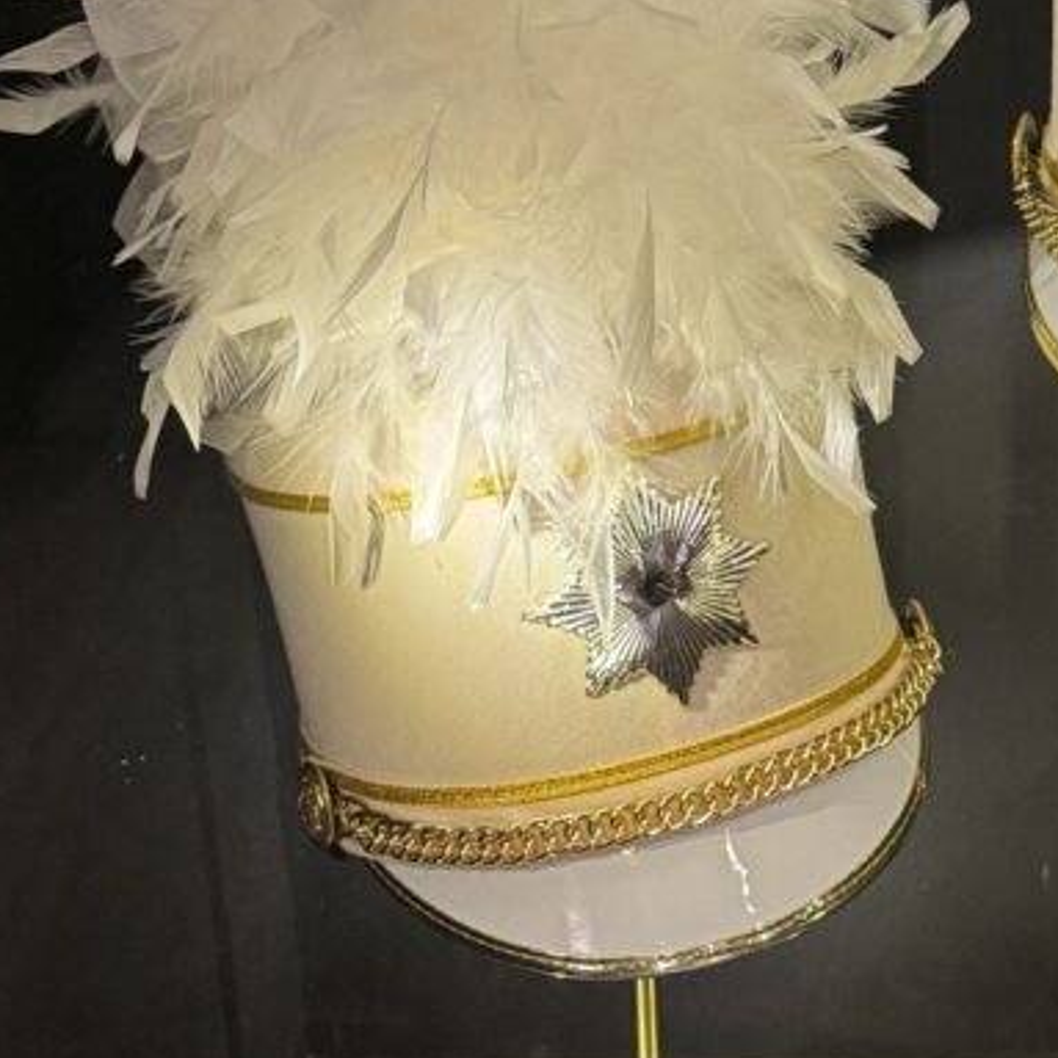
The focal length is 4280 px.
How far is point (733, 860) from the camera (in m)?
1.361
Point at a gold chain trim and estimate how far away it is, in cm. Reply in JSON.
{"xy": [633, 816], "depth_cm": 133.0}
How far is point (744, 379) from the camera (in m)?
1.277
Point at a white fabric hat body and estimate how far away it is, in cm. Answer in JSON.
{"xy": [523, 691], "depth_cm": 130.7}
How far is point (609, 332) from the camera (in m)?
1.251
